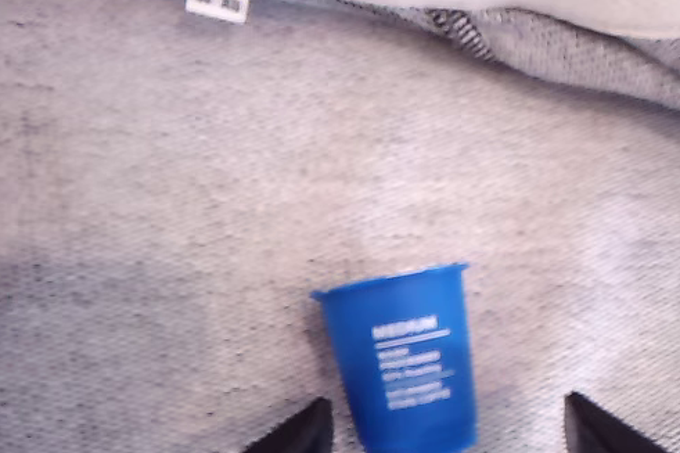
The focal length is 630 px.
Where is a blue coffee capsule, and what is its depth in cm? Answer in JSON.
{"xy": [399, 366], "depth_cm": 11.7}
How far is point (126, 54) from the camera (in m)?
0.144
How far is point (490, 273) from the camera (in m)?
0.153
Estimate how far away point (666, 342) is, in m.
0.158
